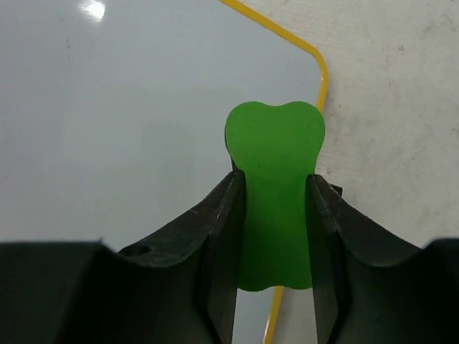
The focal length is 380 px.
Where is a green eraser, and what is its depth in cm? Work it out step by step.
Location: (274, 141)
Endpoints: (275, 106), (275, 285)
Size in the image = 285 - 106 = 179 px
Physical size ~ 6.5 cm
Depth = focal length * physical size / size in the image = 380 * 6.5 / 179 = 13.8 cm
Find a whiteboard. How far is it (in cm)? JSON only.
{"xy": [111, 70], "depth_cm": 17.7}
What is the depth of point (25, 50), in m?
0.158
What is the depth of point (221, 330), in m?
0.088
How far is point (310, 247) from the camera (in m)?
0.124
